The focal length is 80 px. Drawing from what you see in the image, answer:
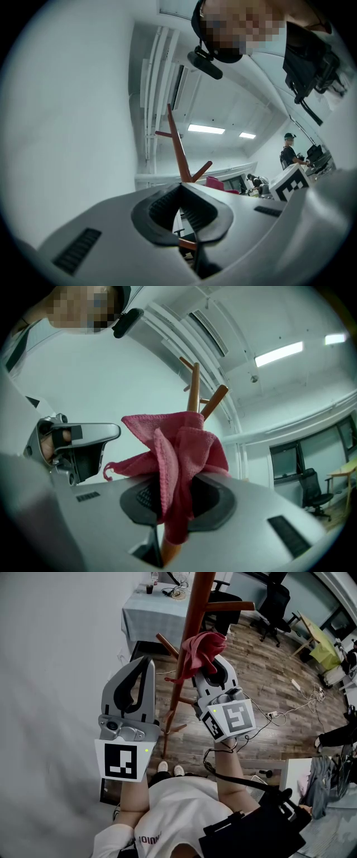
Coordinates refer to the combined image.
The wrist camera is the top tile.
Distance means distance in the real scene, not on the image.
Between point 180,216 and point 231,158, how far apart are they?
10.098ft

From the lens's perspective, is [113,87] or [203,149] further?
[203,149]

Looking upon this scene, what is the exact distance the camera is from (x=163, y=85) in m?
1.140

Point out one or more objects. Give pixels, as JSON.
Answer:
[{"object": "pole", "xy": [177, 149]}]

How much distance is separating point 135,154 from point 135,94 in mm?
1316

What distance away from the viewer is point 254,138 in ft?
11.322

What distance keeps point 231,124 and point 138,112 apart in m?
3.001

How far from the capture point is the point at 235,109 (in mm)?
2339

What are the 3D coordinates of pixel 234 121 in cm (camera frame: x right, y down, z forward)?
(203.1, -77.8, 269.1)

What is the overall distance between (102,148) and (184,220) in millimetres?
2606

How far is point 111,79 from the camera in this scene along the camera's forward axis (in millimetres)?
516

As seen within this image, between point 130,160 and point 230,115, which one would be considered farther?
point 230,115

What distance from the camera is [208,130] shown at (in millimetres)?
2026

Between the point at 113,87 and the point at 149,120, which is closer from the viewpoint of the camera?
the point at 113,87

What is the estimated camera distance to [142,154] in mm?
2454

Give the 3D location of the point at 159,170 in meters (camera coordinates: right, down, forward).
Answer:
(-0.524, 0.759, 2.254)

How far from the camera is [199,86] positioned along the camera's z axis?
1757 millimetres

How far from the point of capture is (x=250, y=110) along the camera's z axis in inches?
95.59
